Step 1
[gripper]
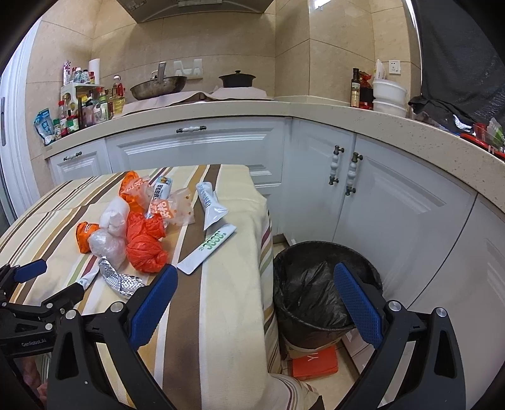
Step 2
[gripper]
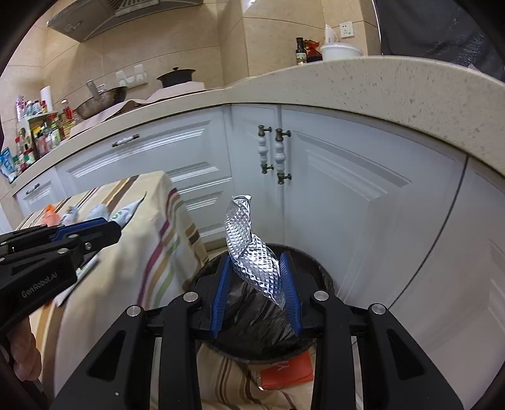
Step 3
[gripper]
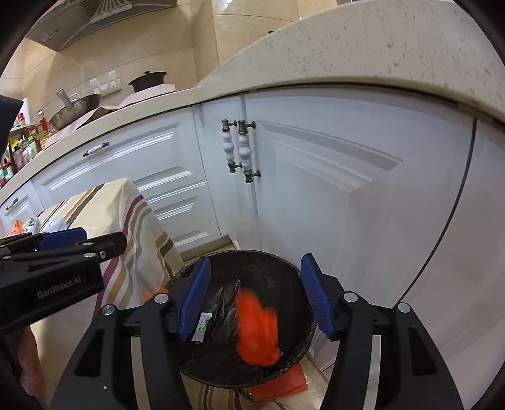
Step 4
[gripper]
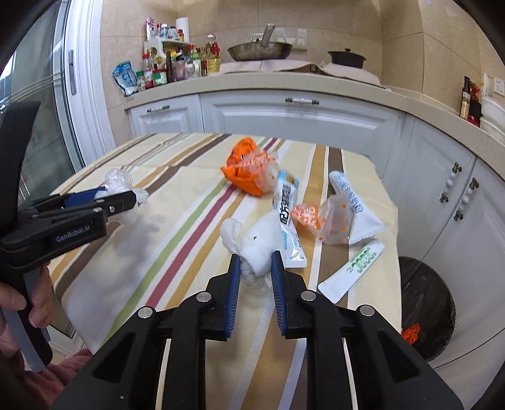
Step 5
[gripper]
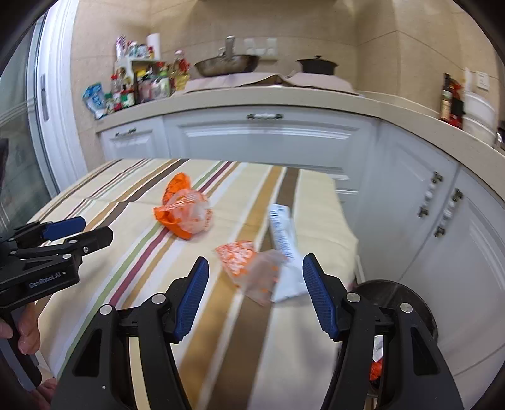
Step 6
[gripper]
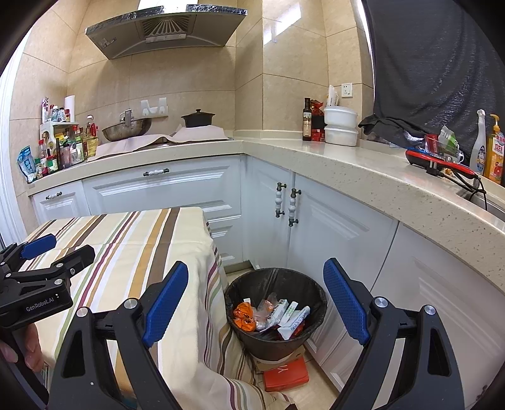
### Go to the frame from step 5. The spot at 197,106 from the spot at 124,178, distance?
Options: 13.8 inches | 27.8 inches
13.8 inches

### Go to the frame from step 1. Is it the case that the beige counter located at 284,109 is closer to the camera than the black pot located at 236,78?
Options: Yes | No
Yes

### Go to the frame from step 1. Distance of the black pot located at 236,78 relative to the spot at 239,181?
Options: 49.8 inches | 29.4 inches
29.4 inches

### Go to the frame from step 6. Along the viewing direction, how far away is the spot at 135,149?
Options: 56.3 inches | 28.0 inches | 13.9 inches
28.0 inches

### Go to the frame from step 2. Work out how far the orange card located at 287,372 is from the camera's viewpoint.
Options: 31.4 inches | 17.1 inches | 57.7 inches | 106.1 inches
17.1 inches

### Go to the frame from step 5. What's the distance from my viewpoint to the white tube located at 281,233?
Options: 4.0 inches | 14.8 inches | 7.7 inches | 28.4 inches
7.7 inches

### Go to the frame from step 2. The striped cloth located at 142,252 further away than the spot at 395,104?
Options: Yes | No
Yes

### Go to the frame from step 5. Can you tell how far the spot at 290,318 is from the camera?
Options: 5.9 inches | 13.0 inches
5.9 inches

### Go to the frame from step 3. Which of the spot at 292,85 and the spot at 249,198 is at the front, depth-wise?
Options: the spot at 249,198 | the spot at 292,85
the spot at 292,85

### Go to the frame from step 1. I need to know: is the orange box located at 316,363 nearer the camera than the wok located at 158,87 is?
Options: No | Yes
Yes

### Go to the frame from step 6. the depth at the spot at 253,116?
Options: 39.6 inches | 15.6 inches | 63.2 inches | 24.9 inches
39.6 inches

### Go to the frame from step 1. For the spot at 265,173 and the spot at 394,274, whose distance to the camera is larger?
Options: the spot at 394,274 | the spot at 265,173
the spot at 265,173

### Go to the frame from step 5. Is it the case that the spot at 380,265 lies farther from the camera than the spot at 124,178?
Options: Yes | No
Yes

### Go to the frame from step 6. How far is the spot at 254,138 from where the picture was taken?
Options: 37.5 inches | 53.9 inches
37.5 inches

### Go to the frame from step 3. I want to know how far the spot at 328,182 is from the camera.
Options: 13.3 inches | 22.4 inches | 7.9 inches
7.9 inches

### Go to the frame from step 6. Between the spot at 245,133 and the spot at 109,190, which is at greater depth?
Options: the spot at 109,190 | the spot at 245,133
the spot at 245,133

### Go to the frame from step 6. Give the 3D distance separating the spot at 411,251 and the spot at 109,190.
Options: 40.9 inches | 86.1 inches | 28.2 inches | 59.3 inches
40.9 inches

